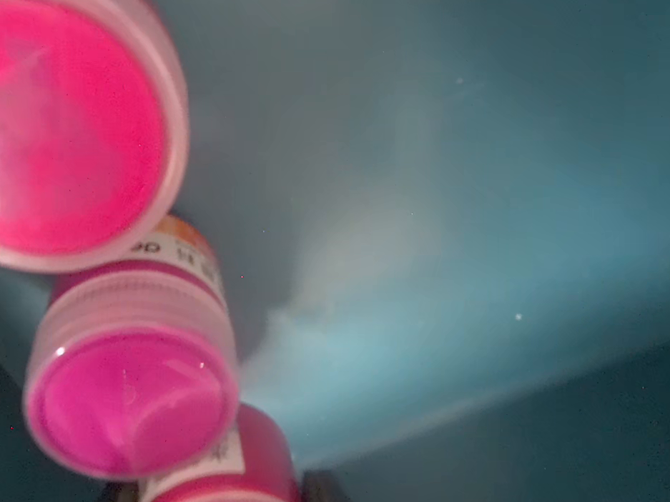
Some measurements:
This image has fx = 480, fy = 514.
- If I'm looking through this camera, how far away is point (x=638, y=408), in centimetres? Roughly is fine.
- 15 centimetres
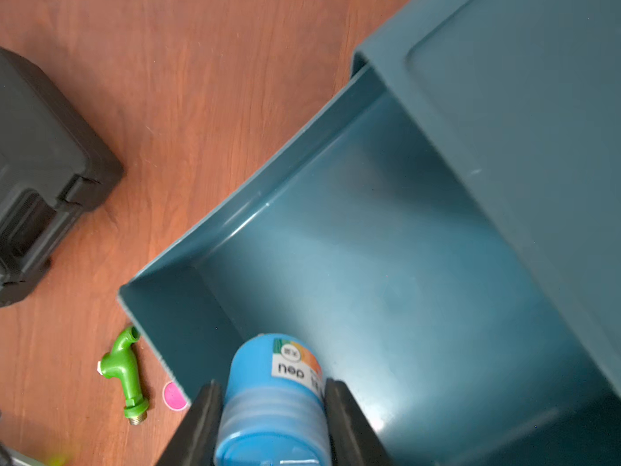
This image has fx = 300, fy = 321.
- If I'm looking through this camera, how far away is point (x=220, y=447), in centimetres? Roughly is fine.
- 7 centimetres
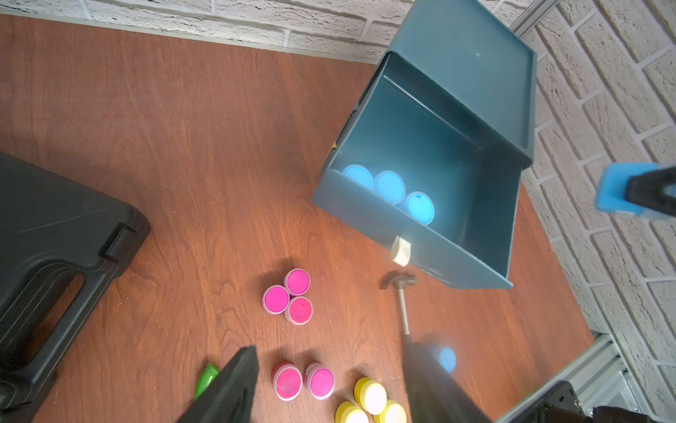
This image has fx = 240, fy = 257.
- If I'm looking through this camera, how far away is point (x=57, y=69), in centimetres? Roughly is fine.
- 33 centimetres
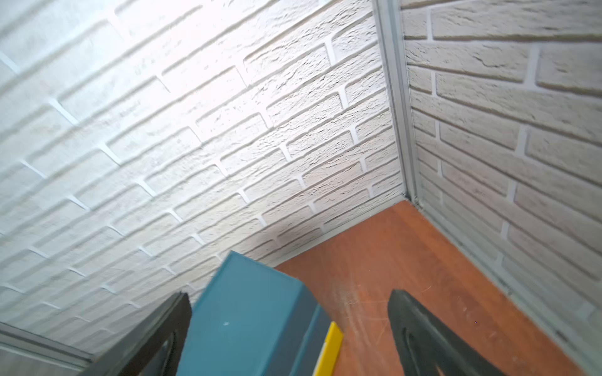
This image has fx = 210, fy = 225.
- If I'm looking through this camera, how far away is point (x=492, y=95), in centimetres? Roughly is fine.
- 27 centimetres
